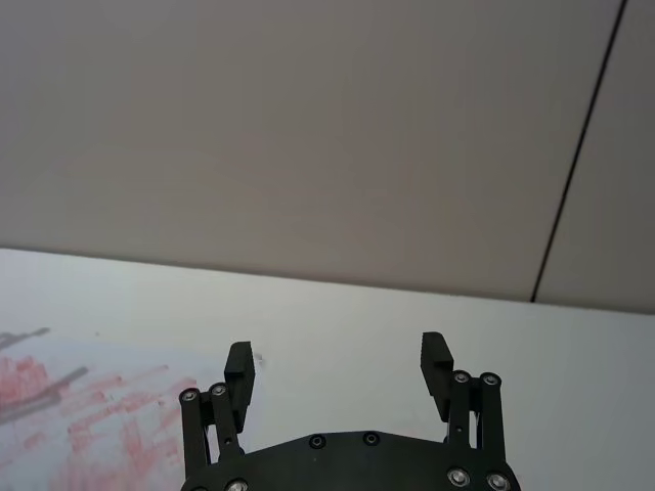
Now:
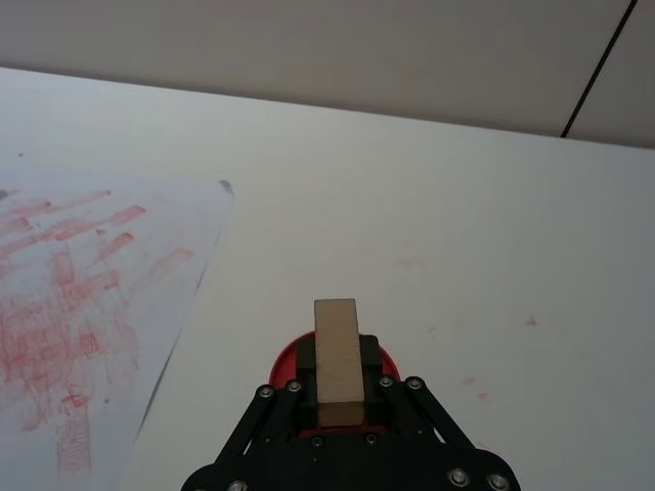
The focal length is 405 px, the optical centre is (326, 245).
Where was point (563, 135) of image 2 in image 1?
[532, 300]
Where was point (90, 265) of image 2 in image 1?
[154, 434]
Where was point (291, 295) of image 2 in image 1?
hidden
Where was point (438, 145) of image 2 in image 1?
[429, 314]
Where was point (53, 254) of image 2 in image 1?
[124, 424]
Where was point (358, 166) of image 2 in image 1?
[366, 335]
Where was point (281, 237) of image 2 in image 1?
[306, 403]
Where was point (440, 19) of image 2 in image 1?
[420, 223]
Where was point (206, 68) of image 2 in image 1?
[241, 254]
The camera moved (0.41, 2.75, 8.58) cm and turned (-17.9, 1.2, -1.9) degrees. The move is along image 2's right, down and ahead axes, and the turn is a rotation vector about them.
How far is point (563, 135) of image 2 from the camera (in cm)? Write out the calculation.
Match in image 1: (532, 300)
Lens distortion: small
With the camera's turn undone = (532, 300) rotated by (17.9, -1.2, 1.9) degrees = (522, 179)
Disparity in y = 179 - 135 = 44 px
Pixels from centre = 179 - 245 = -66 px
Depth = (focal length * move down - pixels from centre * move ahead) / disparity = (405 * 2.75 - (-66) * 8.58) / 44 = (1113.75 - (-566.28)) / 44 = 1680.03 / 44 = 38.2 cm
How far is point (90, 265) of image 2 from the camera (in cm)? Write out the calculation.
Match in image 1: (154, 434)
Lens distortion: small
With the camera's turn undone = (154, 434) rotated by (17.9, -1.2, 1.9) degrees = (155, 291)
Disparity in x = 155 - 90 = 65 px
Pixels from centre = 155 - 326 = -171 px
Depth = (focal length * move right - pixels from centre * move ahead) / disparity = (405 * 0.41 - (-171) * 8.58) / 65 = (166.05 - (-1467.18)) / 65 = 1633.23 / 65 = 25.1 cm
